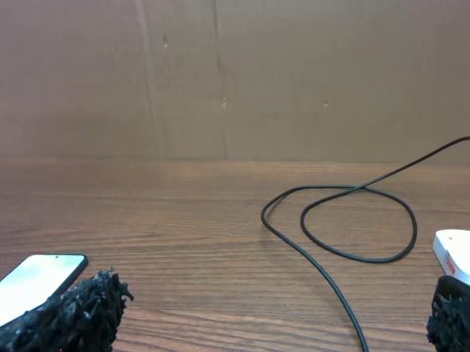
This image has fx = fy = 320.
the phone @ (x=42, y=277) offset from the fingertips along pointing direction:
193 mm.
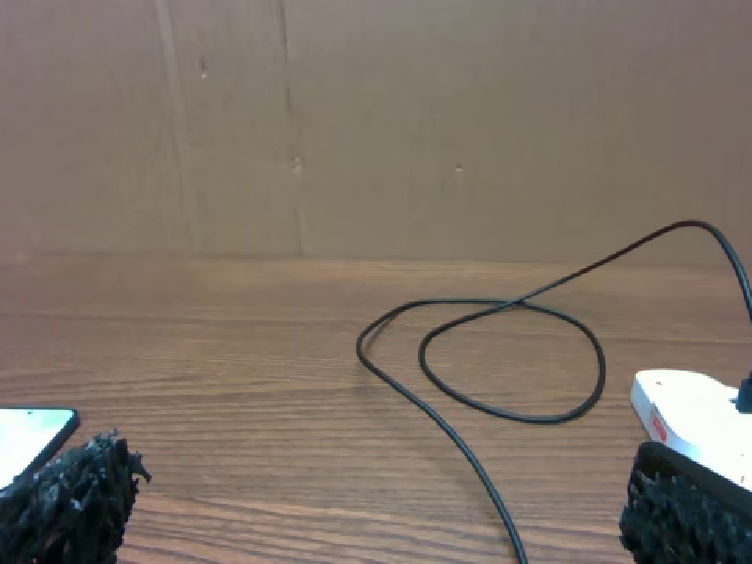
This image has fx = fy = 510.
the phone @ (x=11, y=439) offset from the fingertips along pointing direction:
199 mm.
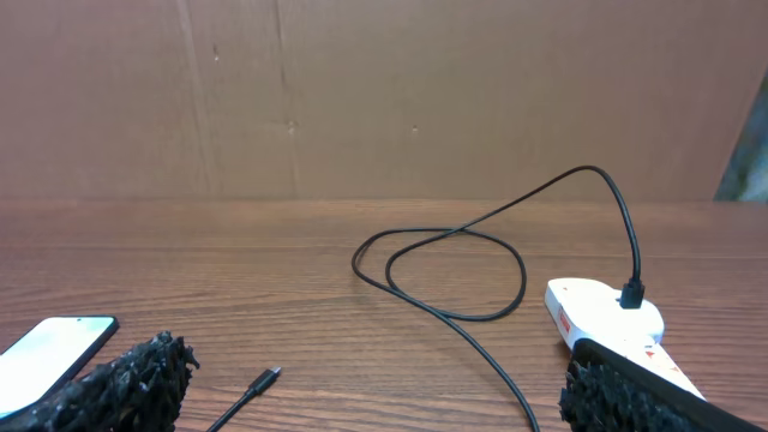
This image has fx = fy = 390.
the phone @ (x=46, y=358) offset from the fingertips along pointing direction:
173 mm.
